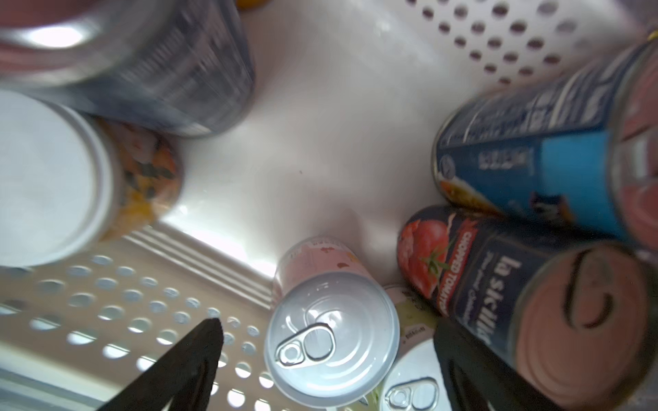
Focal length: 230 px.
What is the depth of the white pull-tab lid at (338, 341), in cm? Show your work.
Real size ≈ 7.1 cm
Endpoints: (271, 319), (393, 360)
Size in the image = √((393 - 271)² + (360 - 319)²) = 129 px
Distance = focal length × real size / size in the image = 230 × 7.1 / 129 = 12.7 cm
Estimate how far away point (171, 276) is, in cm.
16.3
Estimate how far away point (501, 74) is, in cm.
16.5
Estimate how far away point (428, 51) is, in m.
0.178
